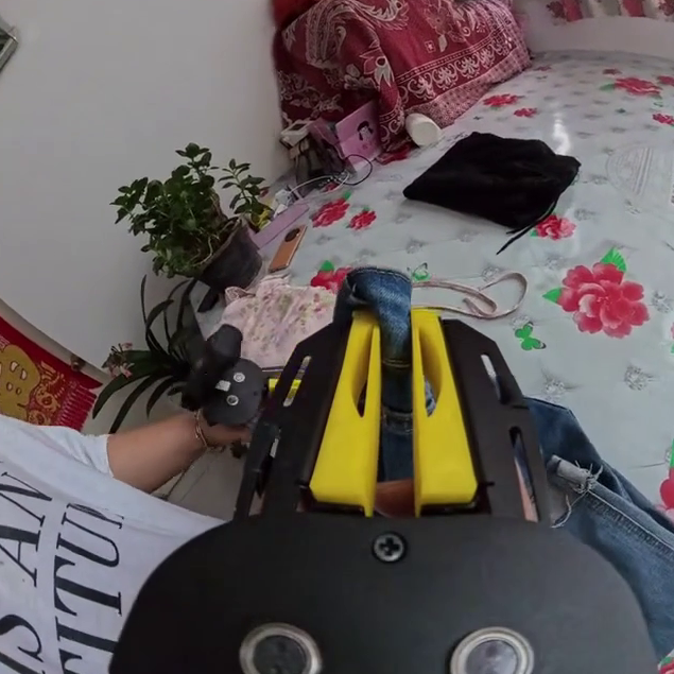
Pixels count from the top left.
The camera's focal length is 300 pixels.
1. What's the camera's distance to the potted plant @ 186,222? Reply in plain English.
28.4 inches or so.
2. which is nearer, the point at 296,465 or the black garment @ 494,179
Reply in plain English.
It's the point at 296,465.
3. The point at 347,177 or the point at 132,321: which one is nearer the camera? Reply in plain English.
The closer one is the point at 347,177.
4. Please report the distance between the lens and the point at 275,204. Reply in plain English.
I'd estimate 42.2 inches.
